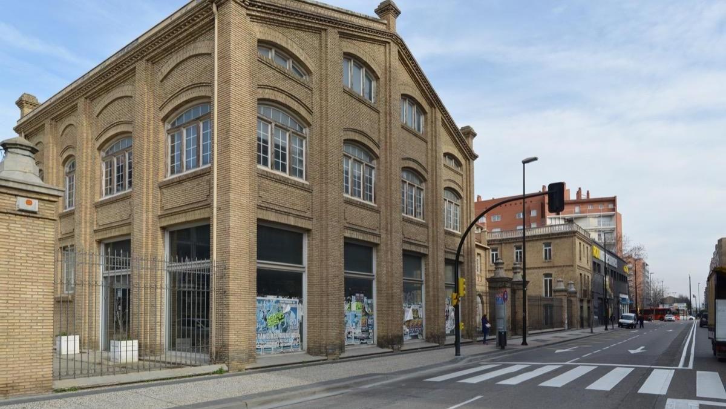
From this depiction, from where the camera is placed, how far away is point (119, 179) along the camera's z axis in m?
21.3

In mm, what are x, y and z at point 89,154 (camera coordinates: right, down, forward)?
(-10497, -1906, 22672)

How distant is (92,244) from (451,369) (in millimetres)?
13786

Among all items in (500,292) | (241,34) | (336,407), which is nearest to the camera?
(336,407)

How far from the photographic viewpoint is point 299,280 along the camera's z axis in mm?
18797

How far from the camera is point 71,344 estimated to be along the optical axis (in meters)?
18.8

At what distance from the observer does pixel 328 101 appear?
19984 millimetres

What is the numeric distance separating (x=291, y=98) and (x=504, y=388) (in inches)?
420

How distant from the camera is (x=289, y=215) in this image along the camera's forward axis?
1803 cm

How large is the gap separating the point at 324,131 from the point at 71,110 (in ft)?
38.3

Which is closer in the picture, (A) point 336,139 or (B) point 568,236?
(A) point 336,139

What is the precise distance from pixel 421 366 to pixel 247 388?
22.3ft

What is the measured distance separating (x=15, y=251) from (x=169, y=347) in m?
7.39

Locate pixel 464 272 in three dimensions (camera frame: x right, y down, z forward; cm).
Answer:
(542, 360, 3136)

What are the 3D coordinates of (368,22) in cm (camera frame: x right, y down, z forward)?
(22, -703, 2277)

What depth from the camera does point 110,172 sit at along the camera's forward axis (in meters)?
21.9

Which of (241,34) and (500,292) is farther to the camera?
(500,292)

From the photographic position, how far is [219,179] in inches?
632

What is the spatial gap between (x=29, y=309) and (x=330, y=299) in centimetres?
971

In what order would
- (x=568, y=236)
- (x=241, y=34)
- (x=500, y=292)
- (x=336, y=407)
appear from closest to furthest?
(x=336, y=407) < (x=241, y=34) < (x=500, y=292) < (x=568, y=236)

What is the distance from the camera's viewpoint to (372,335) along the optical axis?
875 inches

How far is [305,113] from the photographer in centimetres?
1912

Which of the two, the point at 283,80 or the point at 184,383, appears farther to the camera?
the point at 283,80
